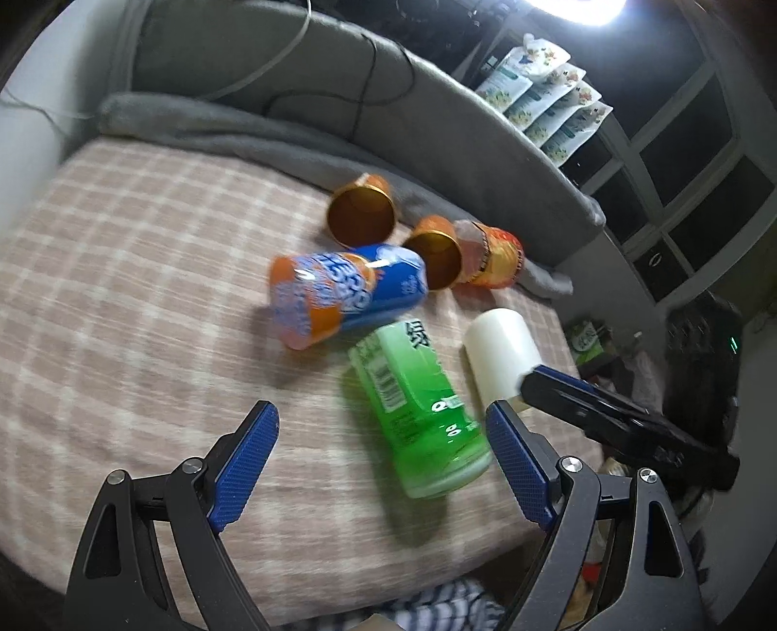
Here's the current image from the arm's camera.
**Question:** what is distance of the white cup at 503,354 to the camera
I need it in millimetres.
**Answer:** about 260 millimetres

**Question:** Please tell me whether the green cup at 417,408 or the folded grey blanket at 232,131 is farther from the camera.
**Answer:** the folded grey blanket

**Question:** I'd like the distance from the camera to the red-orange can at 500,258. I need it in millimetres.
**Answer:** about 338 millimetres

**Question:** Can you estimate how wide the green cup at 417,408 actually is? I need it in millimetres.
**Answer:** about 55 millimetres

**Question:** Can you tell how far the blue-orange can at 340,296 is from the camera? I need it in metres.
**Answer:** about 0.19 metres

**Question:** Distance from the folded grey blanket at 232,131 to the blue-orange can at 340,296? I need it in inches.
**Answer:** about 10 inches

